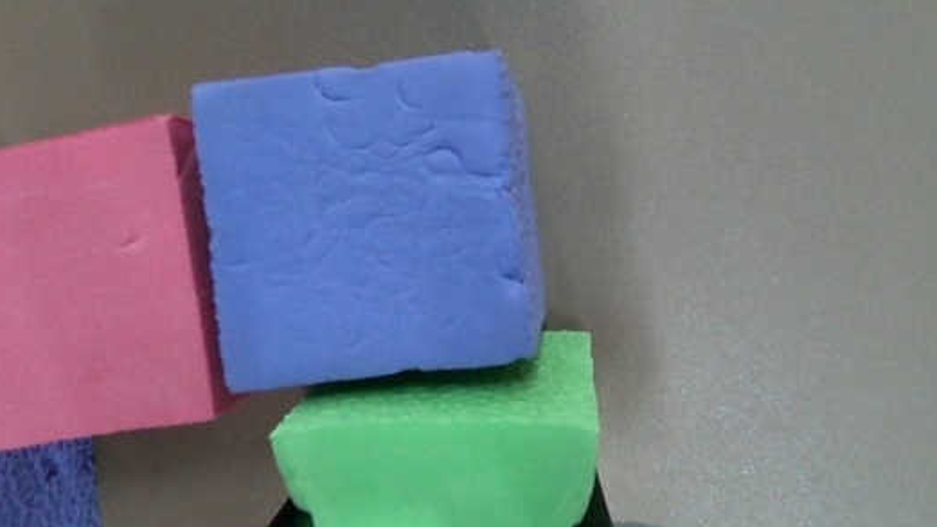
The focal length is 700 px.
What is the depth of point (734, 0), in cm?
17.9
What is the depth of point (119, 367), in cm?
12.8
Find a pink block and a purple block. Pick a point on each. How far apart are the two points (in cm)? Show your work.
Pink block: pixel (69, 313), depth ≈ 12.8 cm
Purple block: pixel (369, 191), depth ≈ 11.9 cm
Offset across the image ≈ 6.2 cm
Depth offset = 12.8 - 11.9 = 0.9 cm
Straight-line distance = √(offset across the image² + depth offset²) = √(6.2² + 0.9²) = 6.3 cm
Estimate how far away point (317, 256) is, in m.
0.120
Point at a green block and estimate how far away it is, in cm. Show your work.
Position in the image: (445, 484)
Edges: (315, 520), (590, 490)
Size in pixels = √((590 - 315)² + (520 - 490)²) = 277 px
Physical size ≈ 4.9 cm
Distance = focal length · physical size / size in pixels = 700 · 4.9 / 277 = 12.4 cm
